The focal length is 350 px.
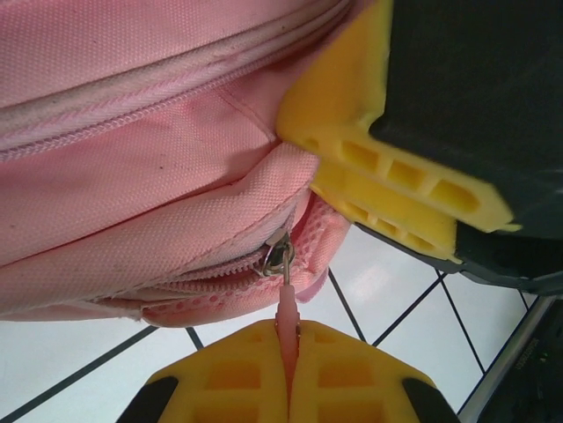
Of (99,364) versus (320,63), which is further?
(99,364)

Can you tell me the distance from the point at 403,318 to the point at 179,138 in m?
0.24

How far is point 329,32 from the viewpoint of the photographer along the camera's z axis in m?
0.10

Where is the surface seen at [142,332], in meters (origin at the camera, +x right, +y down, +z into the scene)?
(-0.072, 0.062, 0.182)

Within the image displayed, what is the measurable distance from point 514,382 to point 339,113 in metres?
0.36

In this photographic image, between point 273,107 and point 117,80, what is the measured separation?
1.63 inches

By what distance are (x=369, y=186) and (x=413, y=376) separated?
0.171 feet

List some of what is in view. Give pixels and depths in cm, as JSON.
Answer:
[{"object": "metal zipper slider", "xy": [279, 257], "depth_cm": 10.4}]

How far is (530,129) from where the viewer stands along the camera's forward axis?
5.6 centimetres

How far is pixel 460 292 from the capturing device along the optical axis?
1.017 ft

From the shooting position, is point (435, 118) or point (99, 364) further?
point (99, 364)

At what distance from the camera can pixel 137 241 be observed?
7.9 cm

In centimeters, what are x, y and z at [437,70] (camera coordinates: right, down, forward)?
(2.9, -2.6, 6.3)

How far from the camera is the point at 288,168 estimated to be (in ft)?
0.31

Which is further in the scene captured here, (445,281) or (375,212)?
(445,281)

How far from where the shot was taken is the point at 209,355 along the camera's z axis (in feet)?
0.24

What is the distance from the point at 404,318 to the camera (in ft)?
0.89

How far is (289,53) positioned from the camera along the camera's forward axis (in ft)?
0.32
